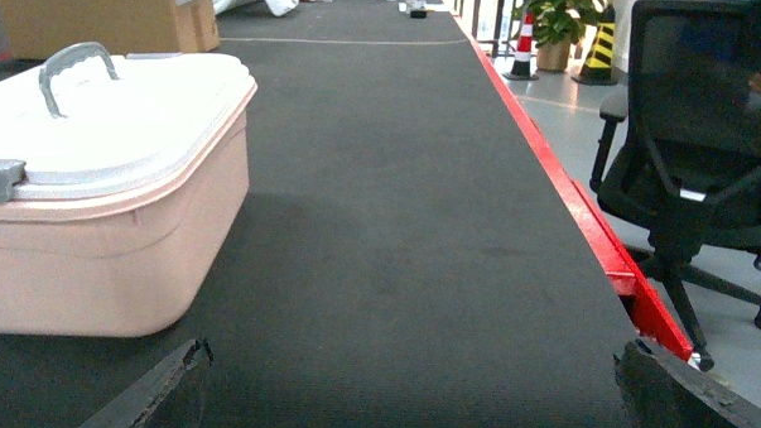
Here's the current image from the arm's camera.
Going 60 centimetres along the direction the fingers point: short of the lid seen at [1, 124] still?
=> No
how far left-right is the lid seen at [1, 124] relative to the hand
(in cm) Don't use digits.
=> Thirty centimetres left
